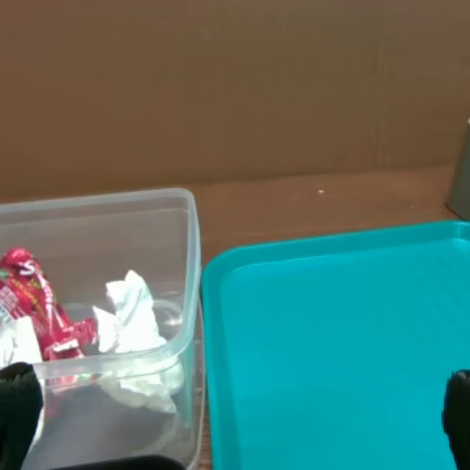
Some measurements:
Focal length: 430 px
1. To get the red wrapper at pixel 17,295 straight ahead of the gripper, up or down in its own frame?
Down.
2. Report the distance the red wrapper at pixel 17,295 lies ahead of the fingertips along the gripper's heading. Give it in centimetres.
About 20.6 centimetres.
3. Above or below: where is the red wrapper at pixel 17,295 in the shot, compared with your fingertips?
Above.
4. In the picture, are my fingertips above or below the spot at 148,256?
Below.
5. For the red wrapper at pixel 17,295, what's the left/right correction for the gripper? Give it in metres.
Left by 0.178 metres.
